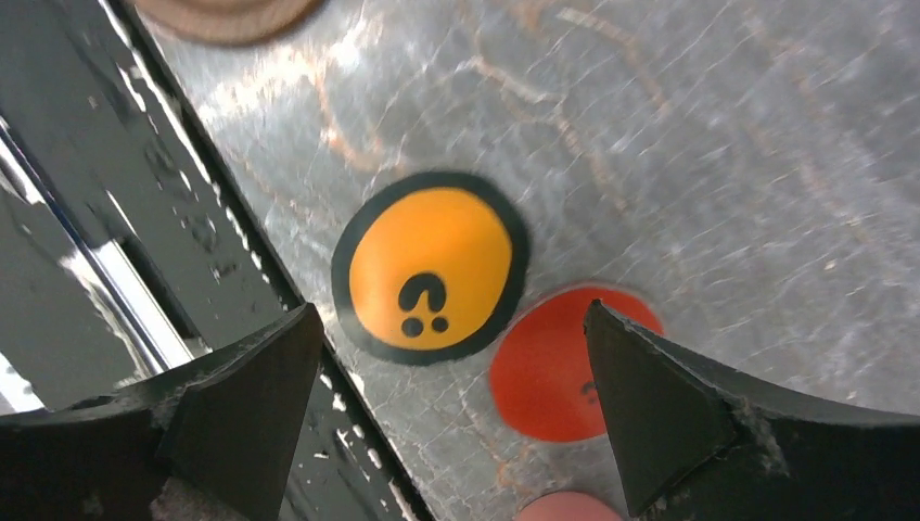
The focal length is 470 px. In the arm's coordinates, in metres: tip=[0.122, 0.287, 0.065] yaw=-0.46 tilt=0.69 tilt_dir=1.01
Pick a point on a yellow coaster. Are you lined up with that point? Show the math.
Yellow coaster: pixel (431, 266)
Spot straight below the gripper: (443, 275)
Gap right in the picture ~ -0.005 m
Gap up in the picture ~ 0.004 m
Picture right, in the arm's axes = (cos(yaw), sin(yaw)) = (cos(-0.46), sin(-0.46)) = (0.896, -0.444)
Picture up, in the arm's axes = (-sin(yaw), cos(yaw)) = (0.444, 0.896)
Move = gap right * picture right + gap up * picture up = -0.005 * (0.896, -0.444) + 0.004 * (0.444, 0.896) = (-0.003, 0.006) m
Goal = tip + move = (0.122, 0.287) + (-0.003, 0.006) = (0.119, 0.293) m
Distance to move = sqrt((-0.003)**2 + 0.006**2) = 0.007 m
Lined up (within 0.02 m)? 0.007 < 0.02, so yes
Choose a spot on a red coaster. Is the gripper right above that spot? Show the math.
Red coaster: pixel (570, 364)
Spot straight below the gripper: (443, 275)
Gap right in the picture ~ 0.060 m
Gap up in the picture ~ -0.044 m
Picture right, in the arm's axes = (cos(yaw), sin(yaw)) = (cos(-0.46), sin(-0.46)) = (0.896, -0.444)
Picture up, in the arm's axes = (-sin(yaw), cos(yaw)) = (0.444, 0.896)
Move = gap right * picture right + gap up * picture up = 0.060 * (0.896, -0.444) + (-0.044) * (0.444, 0.896) = (0.034, -0.066) m
Goal = tip + move = (0.122, 0.287) + (0.034, -0.066) = (0.156, 0.221) m
Distance to move = sqrt(0.034**2 + (-0.066)**2) = 0.074 m
Lined up (within 0.02 m)? 0.074 >= 0.02, so no
